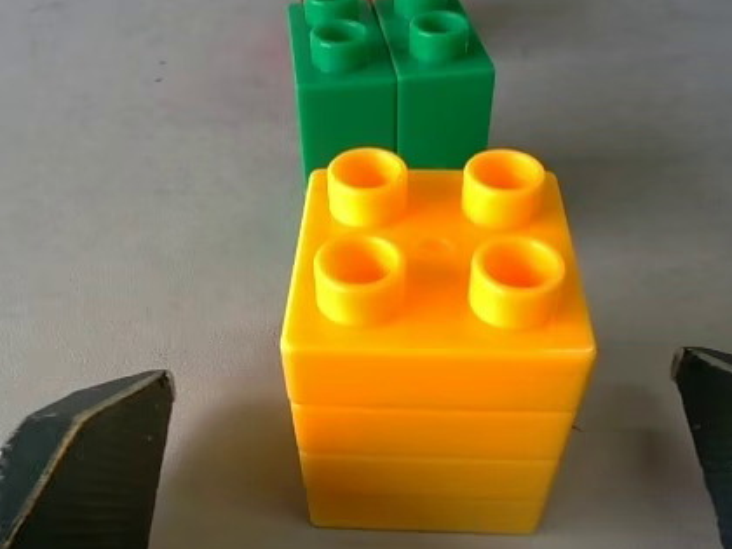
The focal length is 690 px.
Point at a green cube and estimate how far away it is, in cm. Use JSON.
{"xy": [441, 61], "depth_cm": 11.3}
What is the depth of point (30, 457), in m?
0.07
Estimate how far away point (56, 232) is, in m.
0.14
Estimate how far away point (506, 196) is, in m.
0.08
